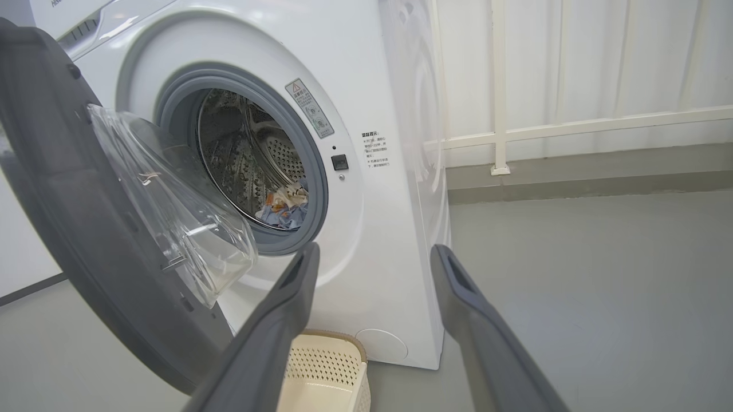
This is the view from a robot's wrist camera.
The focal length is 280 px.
the big white washing machine at <395, 201> distance from pixel <316, 397> - 447 millimeters.
closer one (pixel <224, 153>, the big white washing machine at <395, 201>) - The big white washing machine at <395, 201>.
pixel <316, 397> camera range - 551 millimeters.
pixel <389, 133> z distance from camera - 341 millimeters.
depth at pixel <599, 142> - 1062 millimeters.
